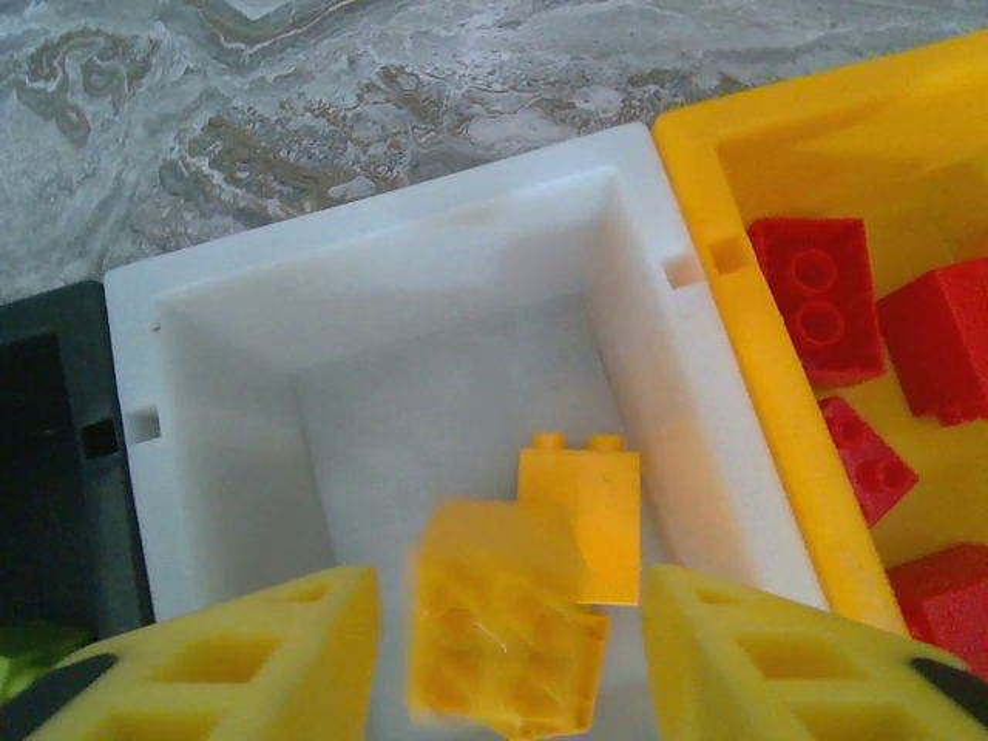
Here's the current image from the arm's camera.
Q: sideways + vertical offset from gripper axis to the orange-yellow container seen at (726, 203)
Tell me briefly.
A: Move 44 mm right and 50 mm up.
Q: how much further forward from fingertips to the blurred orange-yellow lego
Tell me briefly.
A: Estimated 31 mm.
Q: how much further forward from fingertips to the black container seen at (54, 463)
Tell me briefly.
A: Estimated 92 mm.
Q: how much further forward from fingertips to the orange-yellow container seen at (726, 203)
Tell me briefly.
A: Estimated 57 mm.
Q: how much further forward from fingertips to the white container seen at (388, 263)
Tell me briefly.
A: Estimated 66 mm.
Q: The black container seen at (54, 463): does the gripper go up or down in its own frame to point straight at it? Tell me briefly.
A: Move the gripper down.
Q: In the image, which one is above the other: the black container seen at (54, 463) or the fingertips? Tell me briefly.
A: The black container seen at (54, 463) appears above the fingertips in the image.
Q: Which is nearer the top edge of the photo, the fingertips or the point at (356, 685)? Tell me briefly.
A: The fingertips are nearer the top of the photo than the point at (356, 685).
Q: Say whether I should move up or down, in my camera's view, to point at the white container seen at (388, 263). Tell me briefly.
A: Up, in the image.
